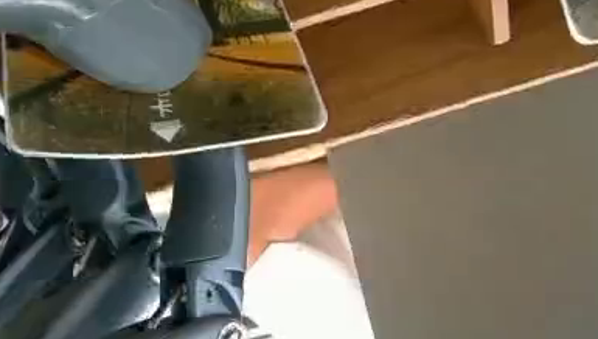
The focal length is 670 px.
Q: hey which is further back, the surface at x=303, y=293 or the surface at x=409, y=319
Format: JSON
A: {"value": "surface at x=303, y=293"}
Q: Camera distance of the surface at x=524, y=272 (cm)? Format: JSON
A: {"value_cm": 30.6}
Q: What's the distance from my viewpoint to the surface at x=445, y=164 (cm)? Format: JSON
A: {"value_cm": 34.2}
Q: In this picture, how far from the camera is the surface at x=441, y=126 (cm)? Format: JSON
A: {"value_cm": 35.3}
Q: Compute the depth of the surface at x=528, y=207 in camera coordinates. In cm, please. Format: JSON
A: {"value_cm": 31.9}
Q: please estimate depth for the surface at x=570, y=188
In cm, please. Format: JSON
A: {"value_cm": 31.9}
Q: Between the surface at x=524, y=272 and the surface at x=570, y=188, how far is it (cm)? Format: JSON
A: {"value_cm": 4.4}
